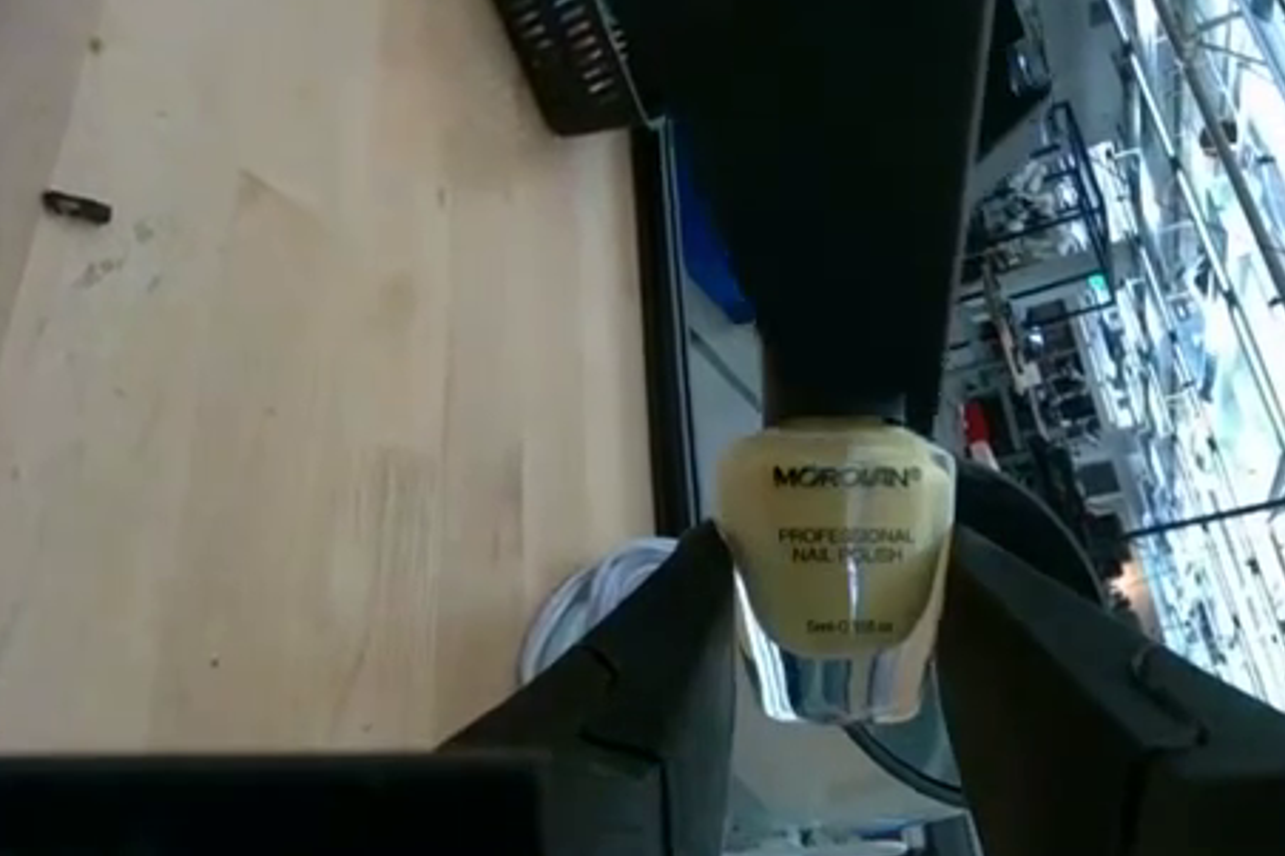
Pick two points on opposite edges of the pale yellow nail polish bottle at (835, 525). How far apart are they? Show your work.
Physical size ≈ 3.3 cm
Edges: (835, 419), (835, 723)
Apparent size = 723 − 419 = 304 px
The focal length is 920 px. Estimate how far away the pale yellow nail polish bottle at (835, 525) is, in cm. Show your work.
Distance from the camera = focal length × physical size ÷ apparent size = 920 × 3.3 ÷ 304 = 10.0 cm
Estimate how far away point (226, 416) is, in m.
0.243
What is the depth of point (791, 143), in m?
0.075
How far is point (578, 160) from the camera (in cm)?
49.6
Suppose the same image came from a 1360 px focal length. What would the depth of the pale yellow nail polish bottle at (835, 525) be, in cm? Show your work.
Distance from the camera = focal length × physical size ÷ apparent size = 1360 × 3.3 ÷ 304 = 14.8 cm
